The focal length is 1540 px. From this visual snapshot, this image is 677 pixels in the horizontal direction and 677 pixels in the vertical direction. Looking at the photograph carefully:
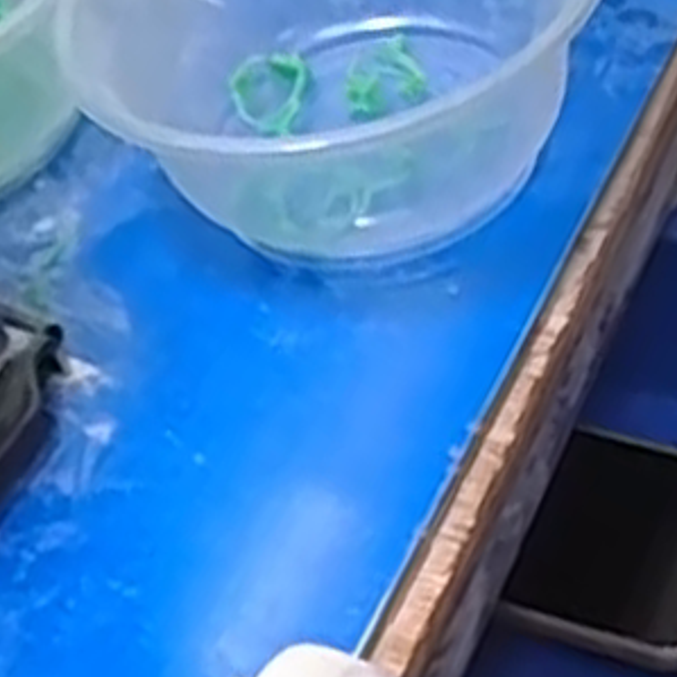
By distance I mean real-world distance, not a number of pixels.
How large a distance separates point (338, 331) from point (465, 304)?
31 millimetres

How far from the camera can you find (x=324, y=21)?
0.443 metres

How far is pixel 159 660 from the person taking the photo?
0.320 meters

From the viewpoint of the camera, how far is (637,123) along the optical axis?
15.82 inches

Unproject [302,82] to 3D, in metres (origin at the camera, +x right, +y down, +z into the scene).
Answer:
(-0.010, -0.071, 0.424)

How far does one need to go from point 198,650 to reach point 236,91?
0.171 meters

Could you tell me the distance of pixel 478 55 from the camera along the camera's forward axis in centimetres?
41.9

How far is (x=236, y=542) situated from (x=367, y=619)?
0.036 meters

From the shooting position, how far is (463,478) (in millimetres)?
339

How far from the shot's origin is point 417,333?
1.211 feet

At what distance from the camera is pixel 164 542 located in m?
0.339

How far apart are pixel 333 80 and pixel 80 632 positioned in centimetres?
17.4

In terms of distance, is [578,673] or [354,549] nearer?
[354,549]

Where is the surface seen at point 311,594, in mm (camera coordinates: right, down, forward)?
(-5, 53, 324)

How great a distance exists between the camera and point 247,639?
1.044 feet

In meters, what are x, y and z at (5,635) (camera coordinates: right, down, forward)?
(-0.070, 0.062, 0.333)

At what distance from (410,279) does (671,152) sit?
4.11 inches

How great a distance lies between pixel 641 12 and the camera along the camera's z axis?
43.1 centimetres

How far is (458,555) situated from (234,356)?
3.12 inches
